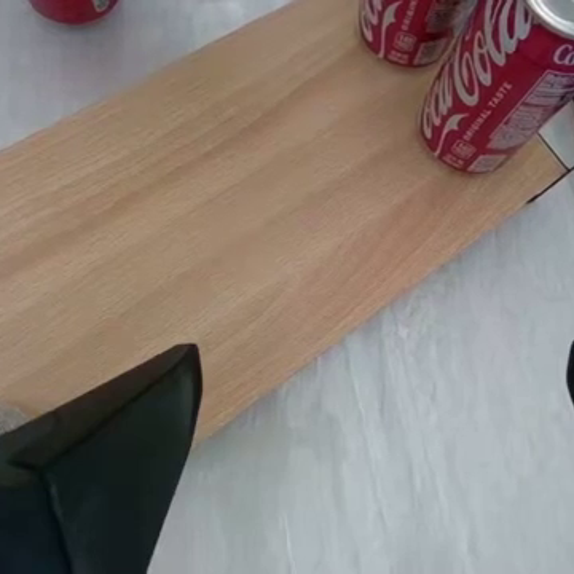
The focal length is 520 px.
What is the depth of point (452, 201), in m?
0.320
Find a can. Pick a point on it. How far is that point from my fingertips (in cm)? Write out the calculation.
Where the fingertips would meet: pixel (382, 376), depth ≈ 10.9 cm
Can: pixel (538, 45), depth ≈ 21.9 cm
Ahead = object depth - fingertip depth = 21.9 - 10.9 = 11.0 cm
Right of the fingertips ≈ 7.8 cm
Down from the fingertips ≈ -12.3 cm
Straight-line distance = sqrt(ahead^2 + right^2 + down^2) = sqrt(11.0^2 + 7.8^2 + (-12.3)^2) = 18.3 cm
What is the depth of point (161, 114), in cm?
30.5
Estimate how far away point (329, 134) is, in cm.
32.0
